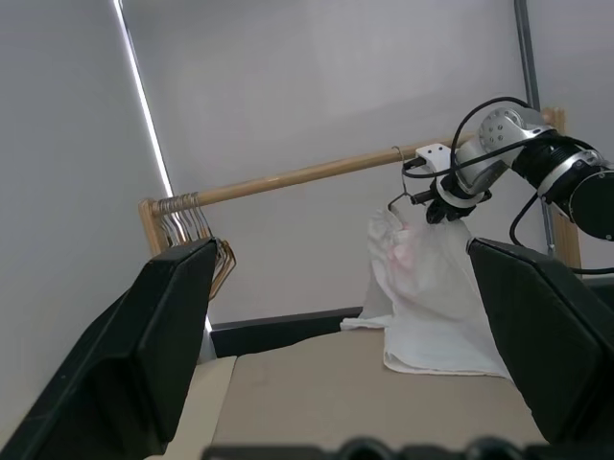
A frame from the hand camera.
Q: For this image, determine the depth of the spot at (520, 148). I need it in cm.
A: 39.9 cm
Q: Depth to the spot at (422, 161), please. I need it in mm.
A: 532 mm
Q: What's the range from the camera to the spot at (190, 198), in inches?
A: 27.2 in
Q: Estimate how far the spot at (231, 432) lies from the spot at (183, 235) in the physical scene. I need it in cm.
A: 36.1 cm
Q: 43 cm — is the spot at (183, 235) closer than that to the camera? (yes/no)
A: No
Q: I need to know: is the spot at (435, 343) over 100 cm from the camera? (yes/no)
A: No
